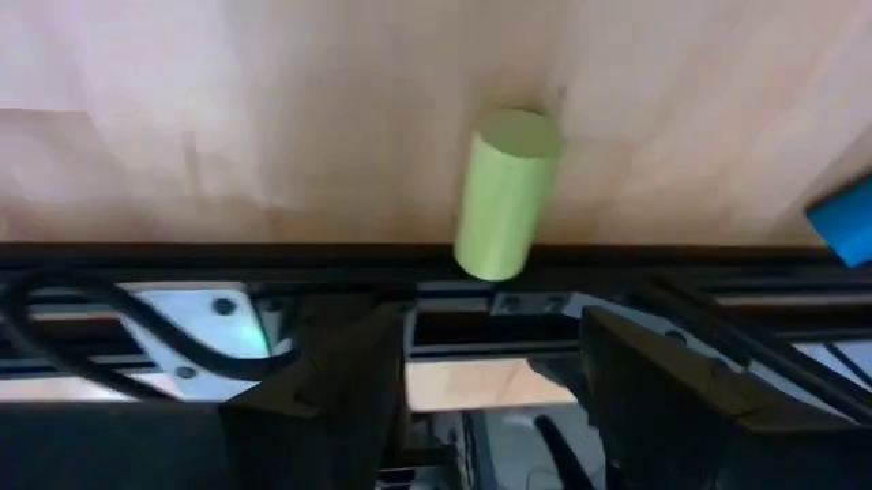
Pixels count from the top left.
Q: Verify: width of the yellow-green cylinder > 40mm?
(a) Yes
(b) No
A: b
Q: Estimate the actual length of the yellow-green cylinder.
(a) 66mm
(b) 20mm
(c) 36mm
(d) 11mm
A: a
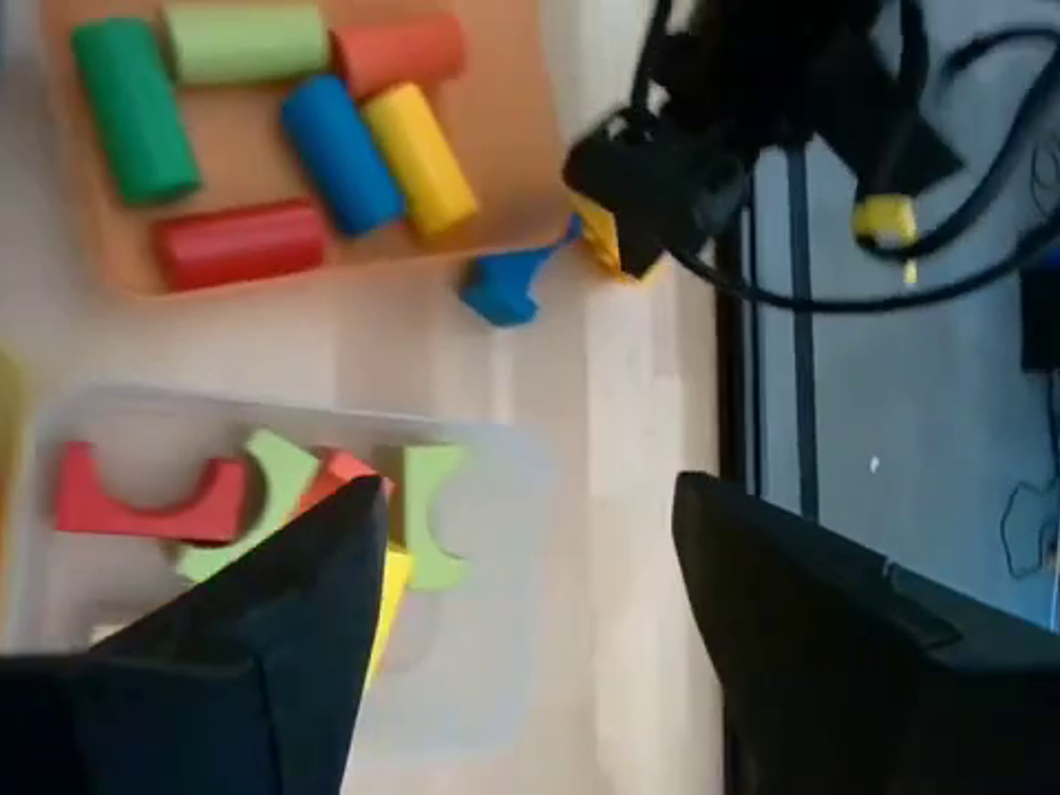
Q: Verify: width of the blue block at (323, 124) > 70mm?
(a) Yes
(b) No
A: b
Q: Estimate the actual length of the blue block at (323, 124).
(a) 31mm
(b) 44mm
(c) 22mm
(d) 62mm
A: d
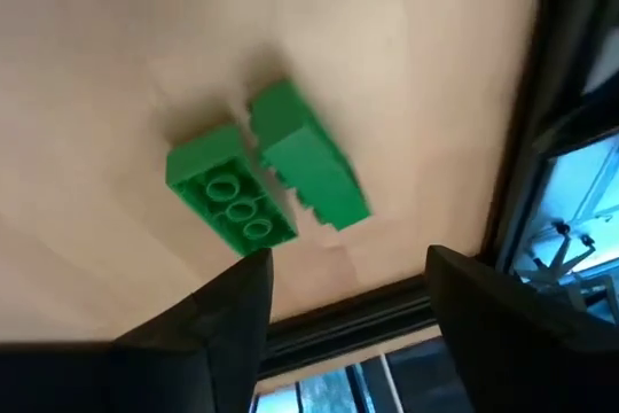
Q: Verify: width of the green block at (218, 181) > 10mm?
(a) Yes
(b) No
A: a
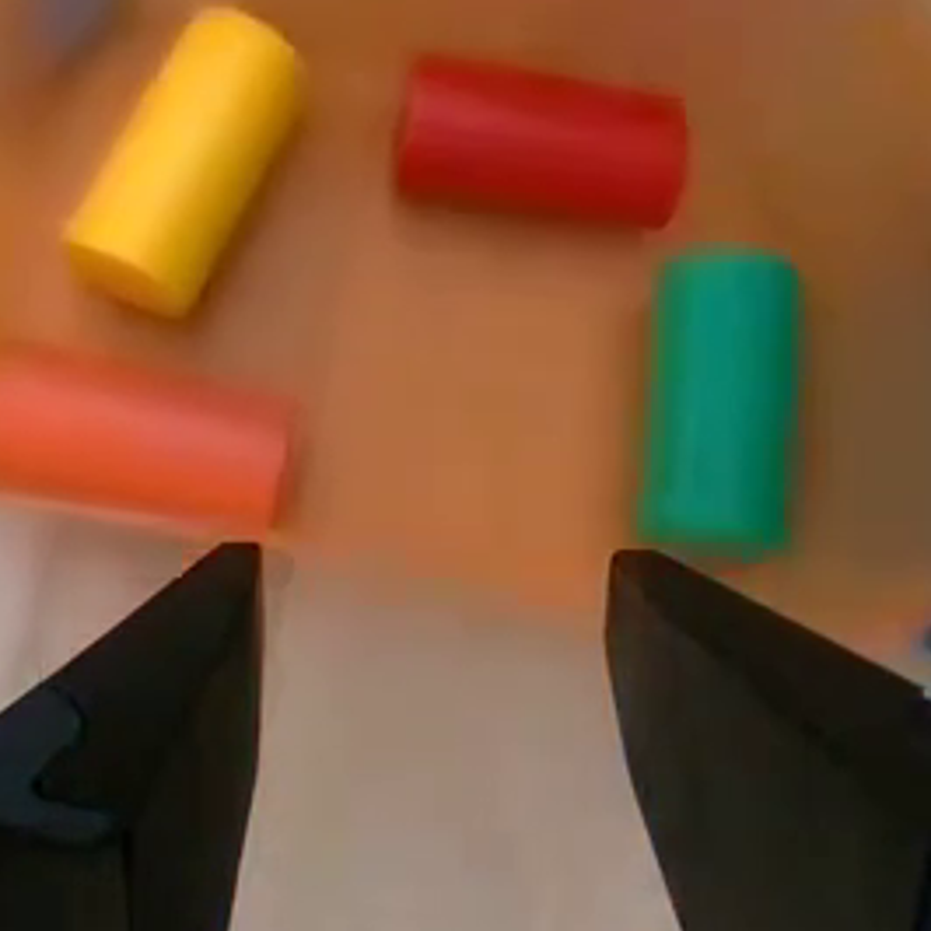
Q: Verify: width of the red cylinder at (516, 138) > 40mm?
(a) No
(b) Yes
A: a
